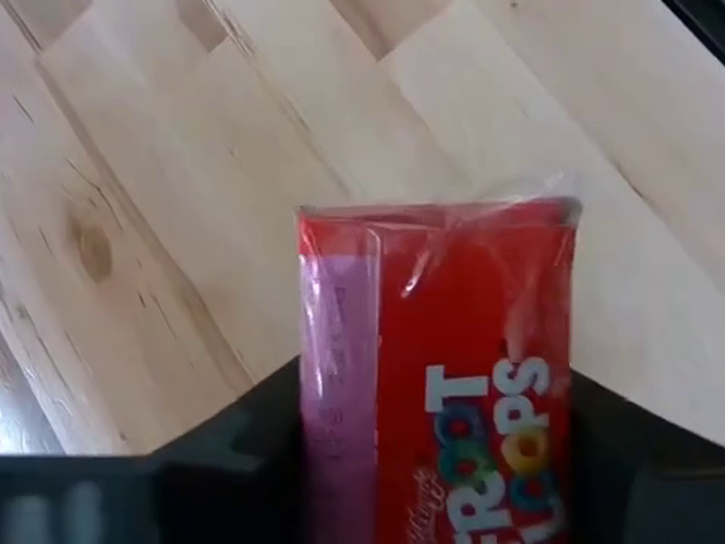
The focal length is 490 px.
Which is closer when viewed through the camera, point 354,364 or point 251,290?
point 354,364

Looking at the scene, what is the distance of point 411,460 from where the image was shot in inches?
2.67

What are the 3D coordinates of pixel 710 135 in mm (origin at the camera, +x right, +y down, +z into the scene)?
(124, -49, 169)

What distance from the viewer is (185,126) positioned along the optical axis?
0.223 m

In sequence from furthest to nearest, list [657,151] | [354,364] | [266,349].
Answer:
[266,349], [657,151], [354,364]

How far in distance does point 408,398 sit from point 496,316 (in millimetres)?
17

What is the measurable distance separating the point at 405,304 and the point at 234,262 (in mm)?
158

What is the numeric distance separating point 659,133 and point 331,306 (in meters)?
0.163

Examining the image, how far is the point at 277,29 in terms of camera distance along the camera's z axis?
0.701 feet

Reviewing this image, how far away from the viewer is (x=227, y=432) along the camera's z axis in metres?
0.064

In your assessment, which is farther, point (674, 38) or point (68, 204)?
point (68, 204)

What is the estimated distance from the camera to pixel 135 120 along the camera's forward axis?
22.9 cm

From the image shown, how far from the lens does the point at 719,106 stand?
16.9 cm

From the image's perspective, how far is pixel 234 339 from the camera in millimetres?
211

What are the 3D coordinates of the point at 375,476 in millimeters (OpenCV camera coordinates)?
(2, 29, 68)

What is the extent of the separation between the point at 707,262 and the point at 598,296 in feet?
0.125

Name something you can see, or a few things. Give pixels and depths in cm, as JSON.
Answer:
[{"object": "red cereal box", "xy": [452, 408], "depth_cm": 6.7}]

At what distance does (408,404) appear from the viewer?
0.222 feet
